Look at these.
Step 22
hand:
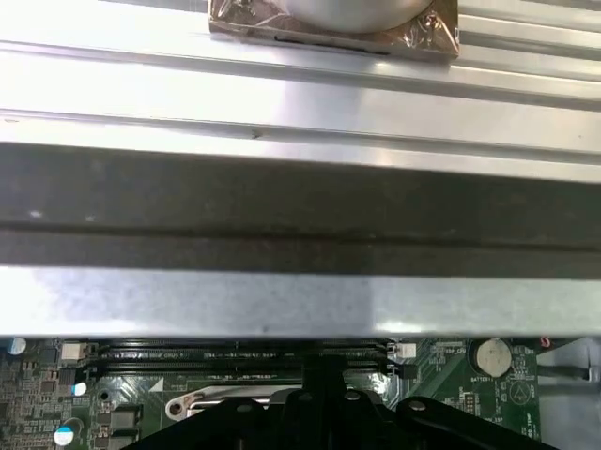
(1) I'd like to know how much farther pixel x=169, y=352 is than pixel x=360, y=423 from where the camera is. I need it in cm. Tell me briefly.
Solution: 7.5 centimetres, approximately.
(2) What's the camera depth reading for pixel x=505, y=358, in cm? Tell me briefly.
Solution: The depth is 19.4 centimetres.
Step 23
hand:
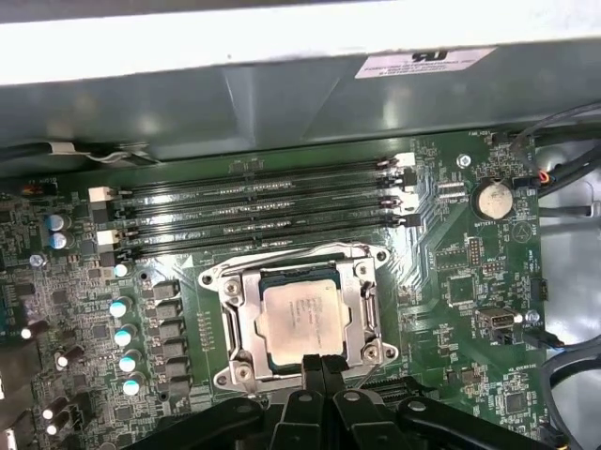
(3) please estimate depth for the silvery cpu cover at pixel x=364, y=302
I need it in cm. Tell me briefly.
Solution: The camera is 20.0 centimetres from the silvery cpu cover at pixel x=364, y=302.
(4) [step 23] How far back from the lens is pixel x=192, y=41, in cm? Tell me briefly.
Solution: It's roughly 4.5 centimetres from the lens.
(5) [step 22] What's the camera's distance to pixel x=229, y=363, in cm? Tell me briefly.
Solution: About 17.8 centimetres from the camera.
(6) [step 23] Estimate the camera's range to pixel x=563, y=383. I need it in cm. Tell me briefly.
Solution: 23.8 centimetres from the camera.
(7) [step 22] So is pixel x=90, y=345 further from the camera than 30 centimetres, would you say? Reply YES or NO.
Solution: NO
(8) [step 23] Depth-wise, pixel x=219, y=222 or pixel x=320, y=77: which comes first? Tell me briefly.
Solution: Looks like pixel x=320, y=77.
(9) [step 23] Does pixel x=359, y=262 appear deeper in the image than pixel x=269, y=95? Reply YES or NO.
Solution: YES
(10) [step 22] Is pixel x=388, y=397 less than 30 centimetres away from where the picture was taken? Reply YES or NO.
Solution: YES
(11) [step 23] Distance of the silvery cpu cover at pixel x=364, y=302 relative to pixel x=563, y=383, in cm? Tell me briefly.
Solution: Somewhere around 15.4 centimetres.
